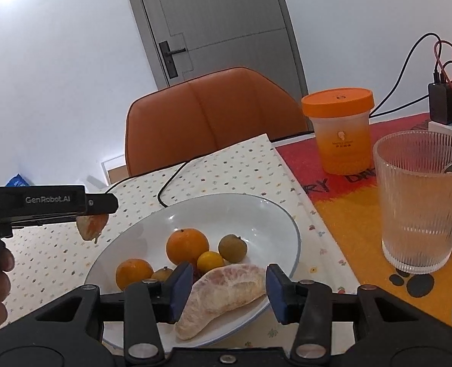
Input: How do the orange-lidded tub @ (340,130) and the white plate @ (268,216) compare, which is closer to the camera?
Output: The white plate
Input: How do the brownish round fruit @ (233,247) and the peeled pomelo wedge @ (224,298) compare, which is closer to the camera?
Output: The peeled pomelo wedge
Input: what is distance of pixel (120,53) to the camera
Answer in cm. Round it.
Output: 153cm
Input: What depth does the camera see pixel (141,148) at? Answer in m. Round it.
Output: 0.64m
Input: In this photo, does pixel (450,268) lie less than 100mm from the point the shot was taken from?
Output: No
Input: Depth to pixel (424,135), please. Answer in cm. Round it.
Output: 19cm
